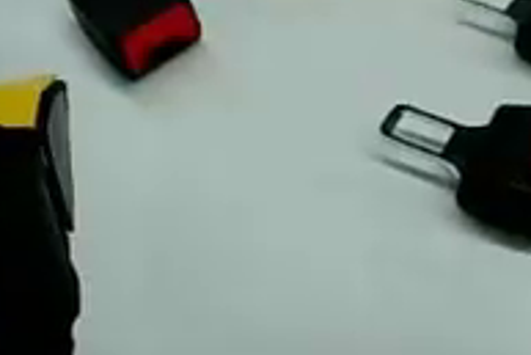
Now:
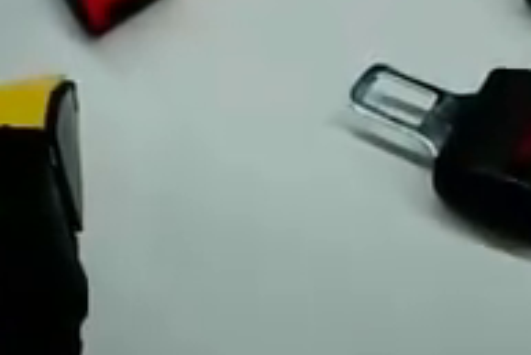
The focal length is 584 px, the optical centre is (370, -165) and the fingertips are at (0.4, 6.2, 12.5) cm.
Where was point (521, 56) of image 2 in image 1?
[519, 95]
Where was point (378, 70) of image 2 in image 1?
[402, 108]
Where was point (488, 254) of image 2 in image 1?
[506, 257]
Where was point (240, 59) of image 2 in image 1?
[272, 101]
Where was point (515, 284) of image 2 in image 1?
[529, 284]
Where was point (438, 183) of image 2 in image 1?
[461, 200]
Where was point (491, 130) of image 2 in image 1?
[505, 153]
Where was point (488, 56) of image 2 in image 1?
[491, 96]
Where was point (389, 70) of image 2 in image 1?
[411, 108]
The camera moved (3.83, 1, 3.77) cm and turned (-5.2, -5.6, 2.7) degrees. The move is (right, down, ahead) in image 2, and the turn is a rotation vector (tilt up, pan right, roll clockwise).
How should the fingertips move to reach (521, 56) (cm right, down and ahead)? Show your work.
In image 1: (519, 95)
Lens distortion: too large to triangulate
Depth ≈ 21.0 cm
Right of the camera ≈ 5.9 cm
Down from the camera ≈ 8.6 cm
From the fingertips = (right, down, depth) - fingertips = (5.9, 8.6, 21.0) - (0.4, 6.2, 12.5) = (5.5, 2.4, 8.5) cm
Would the fingertips close on that exact spot? no
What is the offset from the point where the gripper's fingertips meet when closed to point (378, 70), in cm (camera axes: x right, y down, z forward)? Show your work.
In image 1: (402, 108)
Lens distortion: large, but it mostly cancels out here
Corrected for the turn = (402, 108) rotated by (5.2, 5.6, -2.7) degrees = (469, 45)
Disparity in x = 469 - 378 = 91 px
Pixels from centre = 469 - 370 = 99 px
Depth = (focal length * move right - pixels from centre * move ahead) / disparity = (584 * 3.83 - 99 * 3.77) / 91 = (2236.72 - 373.23) / 91 = 1863.49 / 91 = 20.5 cm
Right of the camera ≈ 0.3 cm
Down from the camera ≈ 8.7 cm
From the fingertips = (right, down, depth) - fingertips = (0.3, 8.7, 20.5) - (0.4, 6.2, 12.5) = (-0.1, 2.5, 8.0) cm
Would the fingertips close on that exact spot? no
